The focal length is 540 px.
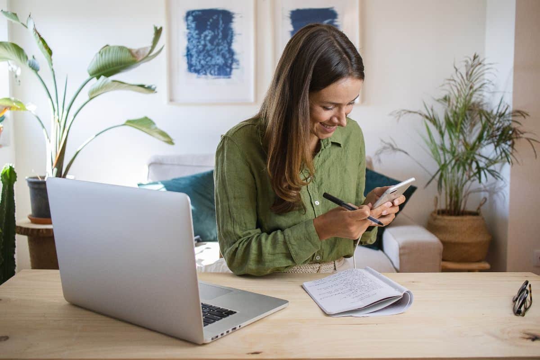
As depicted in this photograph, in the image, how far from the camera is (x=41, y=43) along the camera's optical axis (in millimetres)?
2754

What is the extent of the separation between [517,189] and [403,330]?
8.20 feet

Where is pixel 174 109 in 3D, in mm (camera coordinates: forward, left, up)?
(3510, 618, 455)

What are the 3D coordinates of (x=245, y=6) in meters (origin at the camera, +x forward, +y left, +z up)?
(3.41, 0.15, 1.09)

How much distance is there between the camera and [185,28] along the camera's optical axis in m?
3.44

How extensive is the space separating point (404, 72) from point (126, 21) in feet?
5.90

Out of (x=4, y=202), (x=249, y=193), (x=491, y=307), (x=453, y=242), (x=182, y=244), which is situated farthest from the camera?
(x=453, y=242)

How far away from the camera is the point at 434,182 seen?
3.57 meters

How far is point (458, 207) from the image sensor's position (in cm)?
330

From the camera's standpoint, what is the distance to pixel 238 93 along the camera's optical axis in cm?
349

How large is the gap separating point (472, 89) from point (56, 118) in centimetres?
251

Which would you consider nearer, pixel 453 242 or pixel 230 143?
pixel 230 143

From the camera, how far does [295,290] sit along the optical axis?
1265mm

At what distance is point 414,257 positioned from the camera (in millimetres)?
2627

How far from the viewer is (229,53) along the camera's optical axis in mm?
3449

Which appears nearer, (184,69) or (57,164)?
(57,164)

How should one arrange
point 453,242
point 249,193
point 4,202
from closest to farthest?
point 249,193 → point 4,202 → point 453,242

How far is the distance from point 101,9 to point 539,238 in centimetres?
304

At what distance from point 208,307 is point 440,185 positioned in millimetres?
2464

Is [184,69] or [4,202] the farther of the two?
[184,69]

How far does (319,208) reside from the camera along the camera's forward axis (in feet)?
5.17

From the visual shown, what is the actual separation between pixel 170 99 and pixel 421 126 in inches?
64.2

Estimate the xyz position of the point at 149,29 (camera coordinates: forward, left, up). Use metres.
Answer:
(3.46, 0.77, 0.96)
